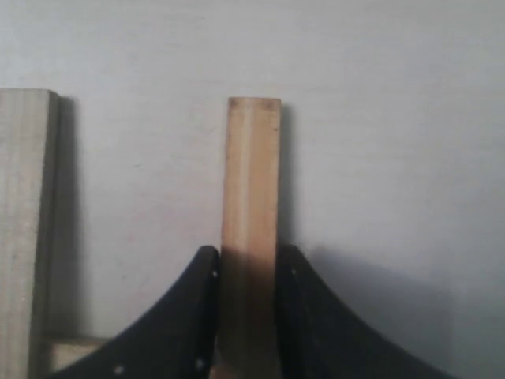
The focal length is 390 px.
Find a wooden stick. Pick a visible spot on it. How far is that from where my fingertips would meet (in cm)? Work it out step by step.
Where the fingertips would meet: pixel (249, 277), depth: about 12.0 cm
Wooden stick: pixel (246, 270), depth: about 9.9 cm
Ahead = object depth - fingertip depth = 9.9 - 12.0 = -2.1 cm
Right of the fingertips: about -0.1 cm
Down from the fingertips: about -0.7 cm
Straight-line distance = sqrt(ahead^2 + right^2 + down^2) = sqrt((-2.1)^2 + (-0.1)^2 + (-0.7)^2) = 2.2 cm
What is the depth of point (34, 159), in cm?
12.1
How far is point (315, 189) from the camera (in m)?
0.134
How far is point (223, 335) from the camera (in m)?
0.071
